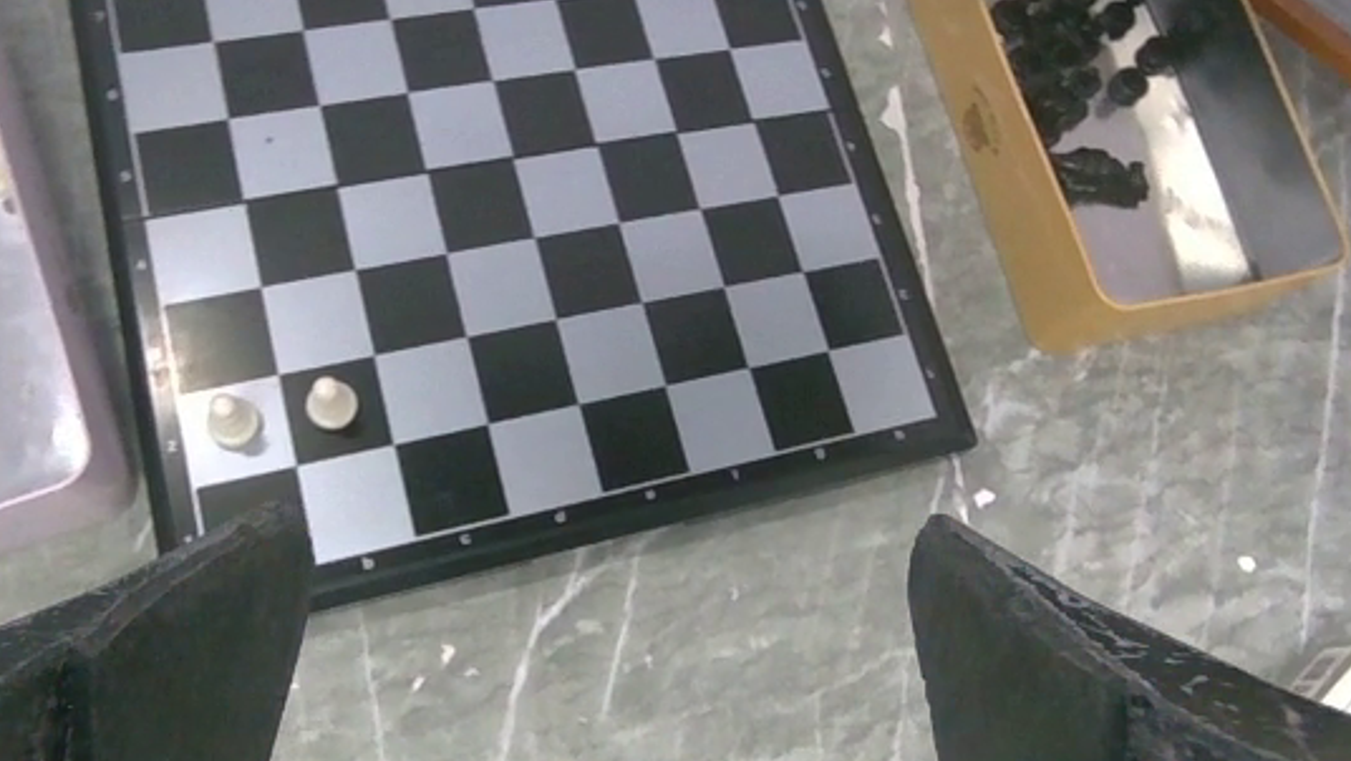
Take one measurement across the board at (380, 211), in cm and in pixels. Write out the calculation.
True size ≈ 27.7 cm
Opposite edges: (115, 254), (864, 133)
Apparent size = sqrt((864 - 115)^2 + (254 - 133)^2) = 759 px
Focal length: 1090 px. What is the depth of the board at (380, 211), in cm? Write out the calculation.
Depth = focal length * true size / apparent size = 1090 * 27.7 / 759 = 39.8 cm
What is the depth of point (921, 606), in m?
0.14
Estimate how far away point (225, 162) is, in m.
0.38
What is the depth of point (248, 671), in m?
0.13
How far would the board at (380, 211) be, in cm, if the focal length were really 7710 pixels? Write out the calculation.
Depth = focal length * true size / apparent size = 7710 * 27.7 / 759 = 281.4 cm
